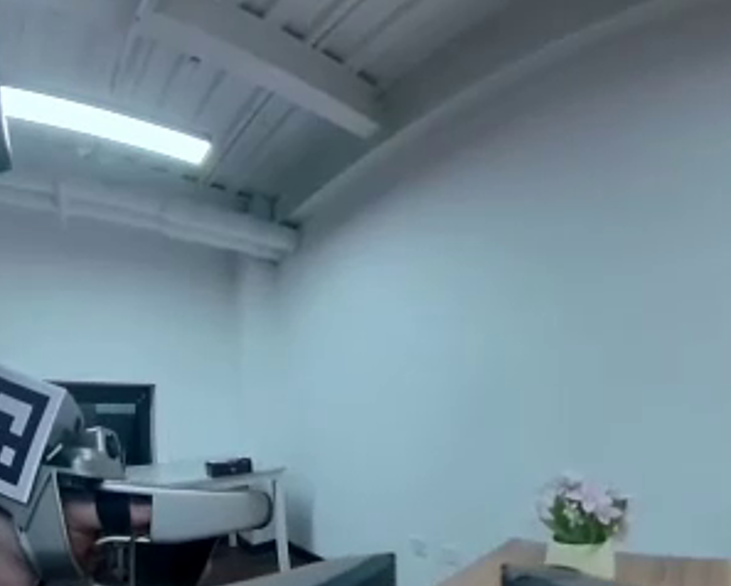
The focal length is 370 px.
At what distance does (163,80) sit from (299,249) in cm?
141.3

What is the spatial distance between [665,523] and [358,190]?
7.518 ft

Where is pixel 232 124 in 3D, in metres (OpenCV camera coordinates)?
(-0.903, -1.137, 2.509)

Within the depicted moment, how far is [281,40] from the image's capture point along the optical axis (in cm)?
178.5

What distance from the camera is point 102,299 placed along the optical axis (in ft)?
8.770

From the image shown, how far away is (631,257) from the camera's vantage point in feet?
3.458

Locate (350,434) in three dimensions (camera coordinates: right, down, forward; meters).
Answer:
(-0.102, 0.788, 2.022)

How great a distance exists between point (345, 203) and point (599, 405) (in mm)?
1918

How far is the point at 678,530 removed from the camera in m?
0.728

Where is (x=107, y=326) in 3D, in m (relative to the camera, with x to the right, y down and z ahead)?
(-1.943, 0.172, 2.642)

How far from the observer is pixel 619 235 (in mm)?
1104

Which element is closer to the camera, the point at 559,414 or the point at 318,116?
the point at 559,414

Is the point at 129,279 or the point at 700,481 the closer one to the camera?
the point at 700,481

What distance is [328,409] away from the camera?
221.7cm

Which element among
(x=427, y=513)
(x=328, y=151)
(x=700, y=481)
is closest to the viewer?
(x=700, y=481)

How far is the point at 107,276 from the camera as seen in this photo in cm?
273.1

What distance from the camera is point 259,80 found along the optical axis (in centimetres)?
178.1

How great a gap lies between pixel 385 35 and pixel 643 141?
4.522ft

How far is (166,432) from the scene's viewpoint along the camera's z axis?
8.702ft

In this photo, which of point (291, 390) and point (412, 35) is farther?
point (291, 390)

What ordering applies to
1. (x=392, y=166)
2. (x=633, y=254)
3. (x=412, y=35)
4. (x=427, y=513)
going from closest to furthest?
(x=633, y=254), (x=427, y=513), (x=412, y=35), (x=392, y=166)

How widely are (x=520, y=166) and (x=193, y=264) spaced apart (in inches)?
105.45

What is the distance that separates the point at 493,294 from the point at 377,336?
2.361 ft
